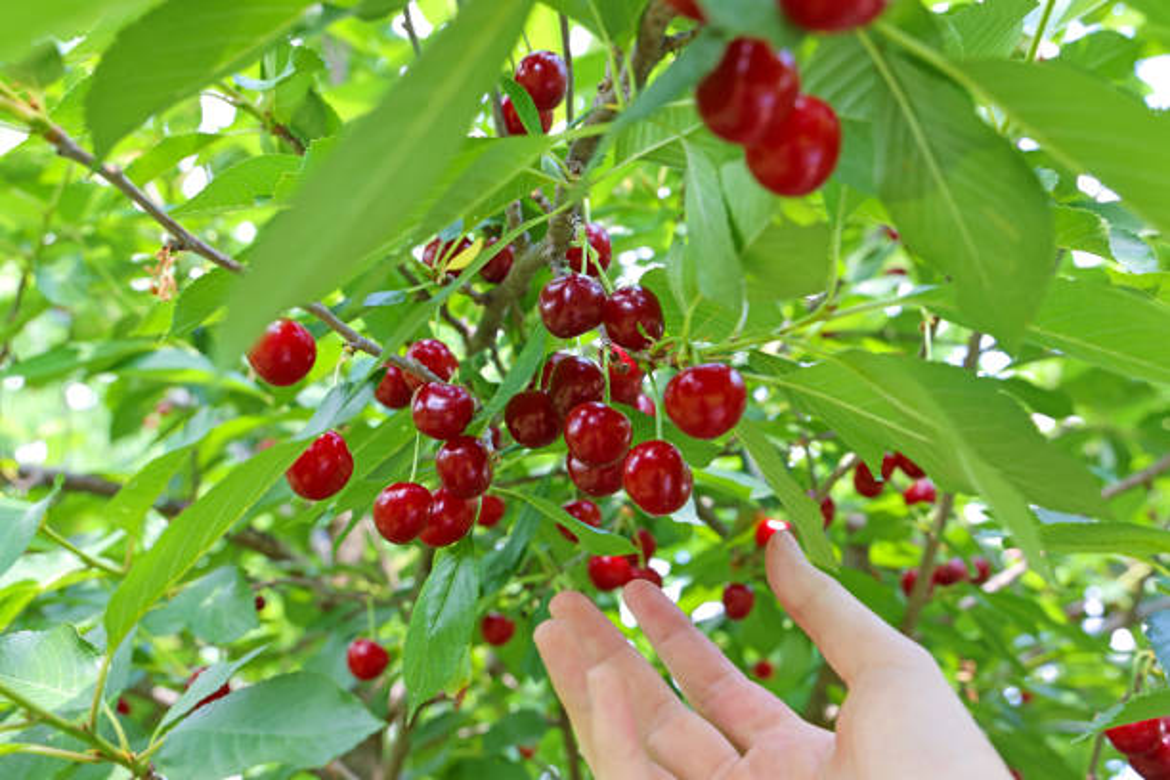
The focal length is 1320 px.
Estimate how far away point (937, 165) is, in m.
0.27
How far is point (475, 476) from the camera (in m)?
0.37
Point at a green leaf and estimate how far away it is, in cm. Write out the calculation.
Pixel: (194, 536)
Edge pixels: (106, 631), (289, 442)
Apparent size = sqrt((289 - 106)**2 + (631 - 442)**2) = 263 px
Real size ~ 7.4 cm
Depth = focal length * real size / apparent size = 1320 * 7.4 / 263 = 37.1 cm
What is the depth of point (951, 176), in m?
0.27
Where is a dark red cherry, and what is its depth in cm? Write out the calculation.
Pixel: (748, 90)
Edge pixels: (714, 132), (782, 52)
Apparent size = sqrt((782 - 714)**2 + (132 - 52)**2) = 105 px
Real size ~ 2.0 cm
Depth = focal length * real size / apparent size = 1320 * 2.0 / 105 = 25.1 cm
